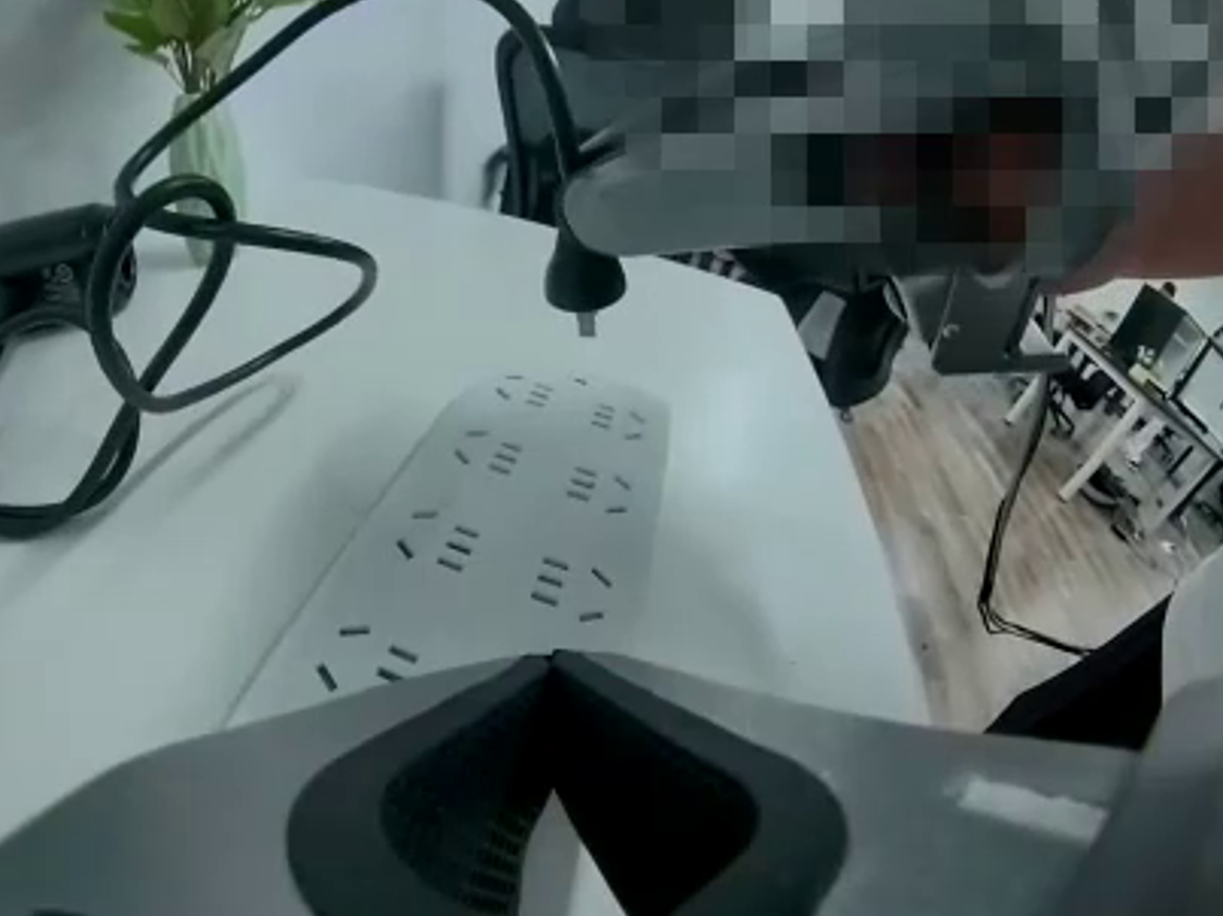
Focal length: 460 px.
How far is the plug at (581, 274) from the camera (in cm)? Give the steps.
Physical size ≈ 2.4 cm
Opposite edges: (549, 262), (623, 290)
Size in pixels = √((623 − 549)² + (290 − 262)²) = 79 px
Distance = focal length × physical size / size in pixels = 460 × 2.4 / 79 = 14.0 cm
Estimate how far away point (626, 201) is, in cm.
10.8
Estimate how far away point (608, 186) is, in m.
0.107
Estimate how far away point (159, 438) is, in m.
0.174
